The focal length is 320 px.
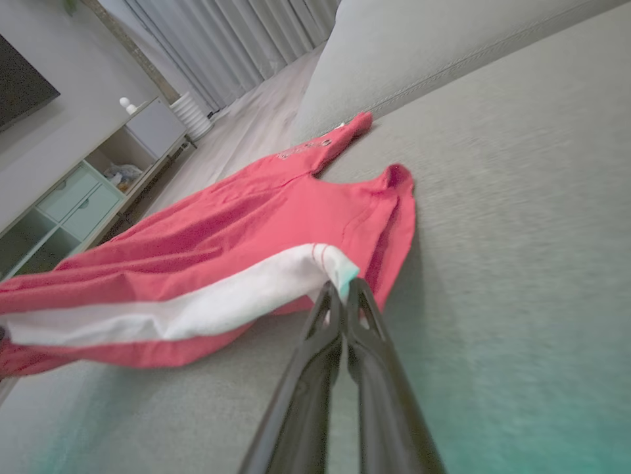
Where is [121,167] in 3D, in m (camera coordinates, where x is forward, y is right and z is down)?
(2.549, -1.430, -0.509)

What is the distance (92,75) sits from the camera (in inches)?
109.64

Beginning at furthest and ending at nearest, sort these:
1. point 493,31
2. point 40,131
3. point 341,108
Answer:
point 40,131, point 341,108, point 493,31

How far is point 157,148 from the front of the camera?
2.647 m

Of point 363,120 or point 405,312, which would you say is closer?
point 405,312

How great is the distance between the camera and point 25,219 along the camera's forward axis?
1.875 m

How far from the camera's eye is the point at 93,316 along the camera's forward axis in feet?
0.723

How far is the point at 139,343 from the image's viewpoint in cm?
20.8

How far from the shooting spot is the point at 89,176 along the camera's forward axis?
2.123 m

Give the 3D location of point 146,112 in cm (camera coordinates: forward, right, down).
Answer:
(266.5, -129.8, -94.9)

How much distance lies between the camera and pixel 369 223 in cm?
17.4

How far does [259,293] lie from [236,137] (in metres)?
2.503

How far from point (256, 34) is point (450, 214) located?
3.817 metres

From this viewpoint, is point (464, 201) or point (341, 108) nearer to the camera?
point (464, 201)

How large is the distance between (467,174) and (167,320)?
0.646 feet

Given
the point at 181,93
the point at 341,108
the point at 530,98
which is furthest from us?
the point at 181,93

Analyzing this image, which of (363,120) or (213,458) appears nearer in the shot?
(213,458)

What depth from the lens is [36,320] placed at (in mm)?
223

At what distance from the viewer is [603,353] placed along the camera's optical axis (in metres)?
0.089

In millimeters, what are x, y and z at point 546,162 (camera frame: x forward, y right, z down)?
(151, 112, -37)

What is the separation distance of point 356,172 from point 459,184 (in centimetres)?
9.5

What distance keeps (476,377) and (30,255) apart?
2285mm

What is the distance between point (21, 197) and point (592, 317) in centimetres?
276.7
